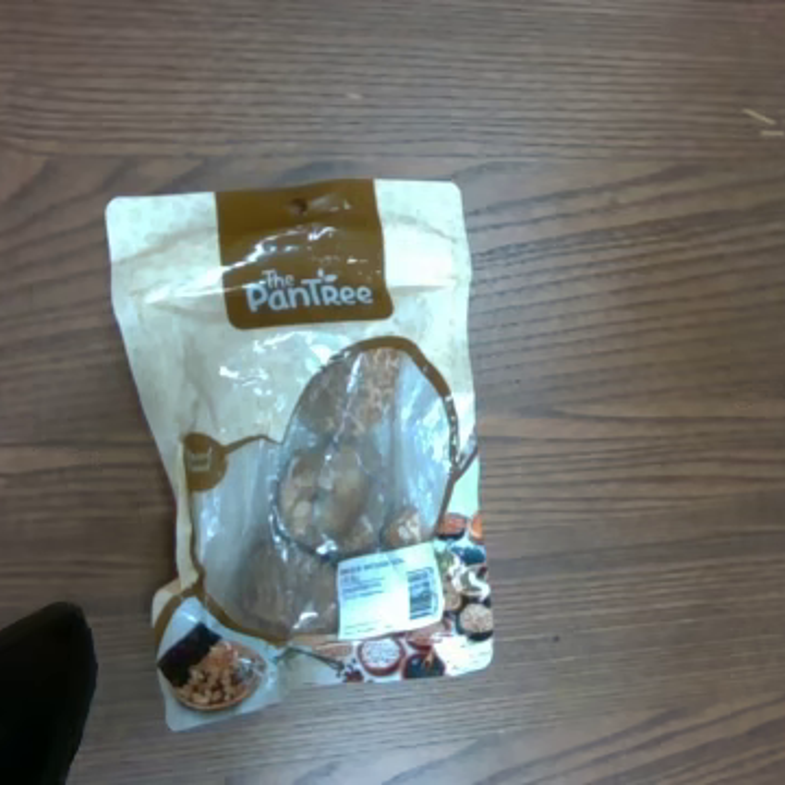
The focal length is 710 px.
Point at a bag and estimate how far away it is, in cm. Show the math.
Pixel: (293, 286)
Edge pixels: (281, 189), (336, 681)
Apparent size = sqrt((336 - 281)^2 + (681 - 189)^2) = 495 px
Actual size: about 21.6 cm
Depth = focal length * actual size / apparent size = 710 * 21.6 / 495 = 31.0 cm
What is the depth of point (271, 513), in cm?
29.8
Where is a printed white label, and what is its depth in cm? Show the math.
Pixel: (391, 581)
Edge pixels: (339, 602), (439, 581)
Apparent size = sqrt((439 - 339)^2 + (602 - 581)^2) = 102 px
Actual size: about 4.6 cm
Depth = focal length * actual size / apparent size = 710 * 4.6 / 102 = 32.0 cm
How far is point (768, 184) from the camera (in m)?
0.368
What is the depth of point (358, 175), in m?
0.327
